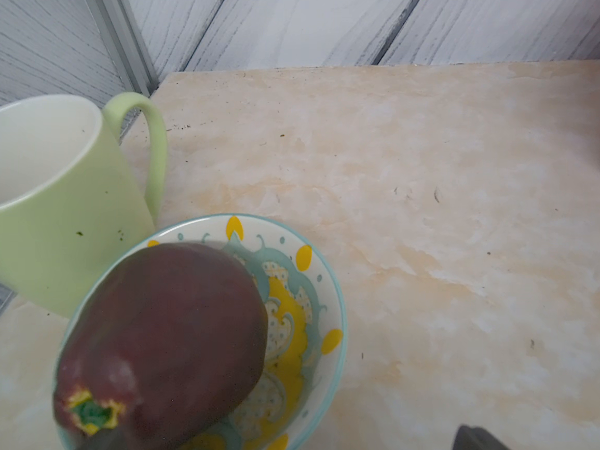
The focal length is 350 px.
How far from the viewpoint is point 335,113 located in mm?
310

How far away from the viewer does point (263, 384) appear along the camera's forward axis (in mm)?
166

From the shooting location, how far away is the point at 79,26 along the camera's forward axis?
1.116 ft

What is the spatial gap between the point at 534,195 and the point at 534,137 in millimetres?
62

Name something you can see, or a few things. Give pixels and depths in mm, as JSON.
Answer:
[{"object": "yellow-and-teal patterned bowl", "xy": [313, 341], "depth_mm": 154}, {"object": "dark purple eggplant", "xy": [167, 341], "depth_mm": 106}]

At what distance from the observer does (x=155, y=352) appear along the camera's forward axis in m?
0.103

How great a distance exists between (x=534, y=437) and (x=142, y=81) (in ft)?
1.463

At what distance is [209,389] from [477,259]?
16.8cm

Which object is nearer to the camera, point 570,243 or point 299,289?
point 299,289

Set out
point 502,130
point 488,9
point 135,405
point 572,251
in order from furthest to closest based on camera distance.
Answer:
point 488,9, point 502,130, point 572,251, point 135,405

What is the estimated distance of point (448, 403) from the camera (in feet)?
0.534

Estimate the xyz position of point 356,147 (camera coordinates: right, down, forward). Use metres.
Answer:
(0.043, -0.057, 0.280)

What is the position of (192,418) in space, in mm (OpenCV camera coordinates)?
(-34, 57, 107)

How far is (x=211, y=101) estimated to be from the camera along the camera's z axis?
0.337 metres

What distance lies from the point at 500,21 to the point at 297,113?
0.216 meters

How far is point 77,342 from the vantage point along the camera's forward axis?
10.3 centimetres

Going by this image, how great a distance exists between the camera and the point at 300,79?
1.154ft

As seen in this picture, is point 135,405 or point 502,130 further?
point 502,130
